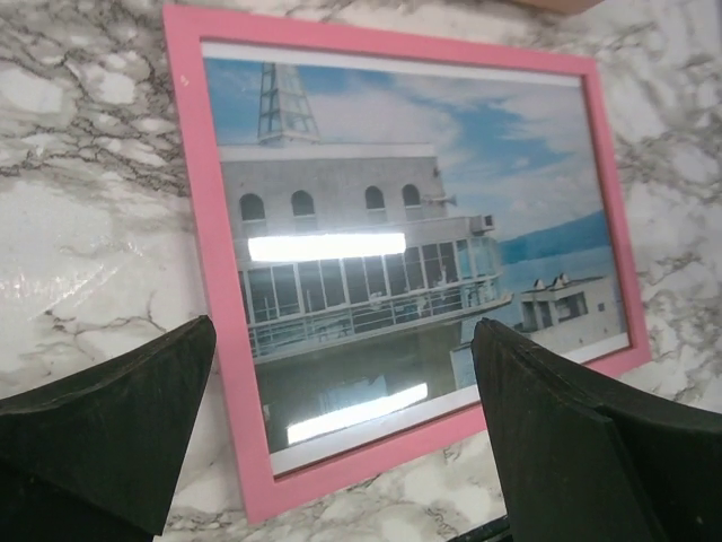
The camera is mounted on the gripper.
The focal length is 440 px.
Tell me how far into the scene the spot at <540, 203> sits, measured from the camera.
17.0 inches
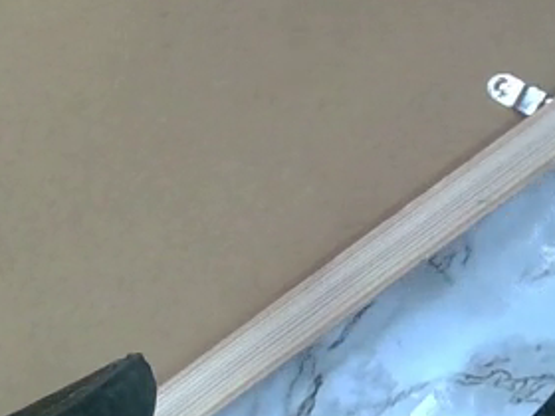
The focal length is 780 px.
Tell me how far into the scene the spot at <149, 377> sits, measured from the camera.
6.0 inches
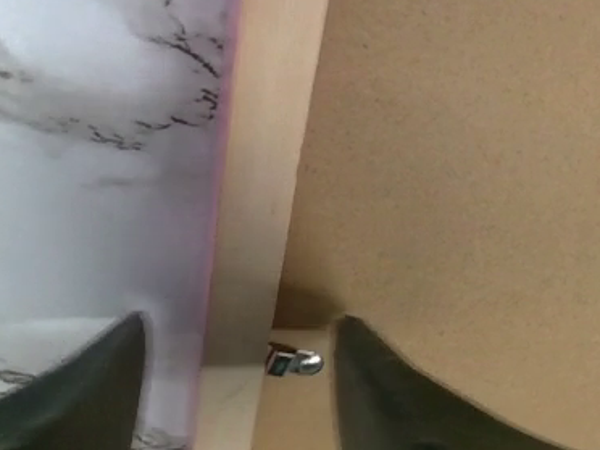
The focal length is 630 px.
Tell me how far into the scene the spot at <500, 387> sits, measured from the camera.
7.4 inches
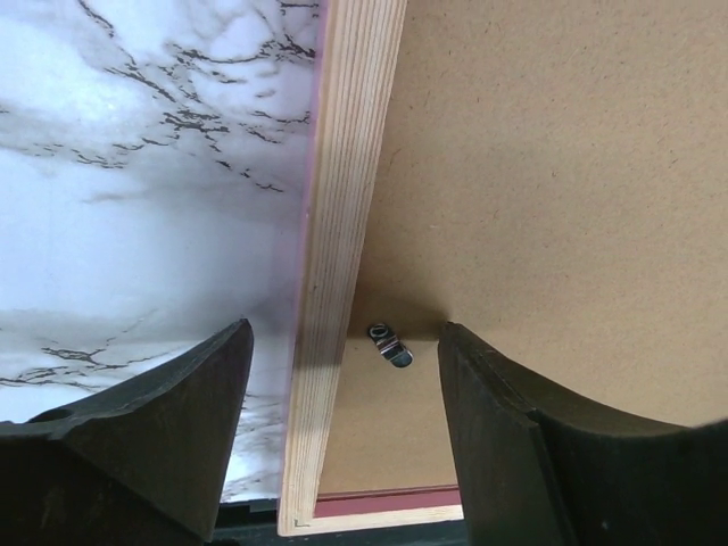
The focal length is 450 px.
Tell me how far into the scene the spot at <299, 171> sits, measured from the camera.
4.8 inches
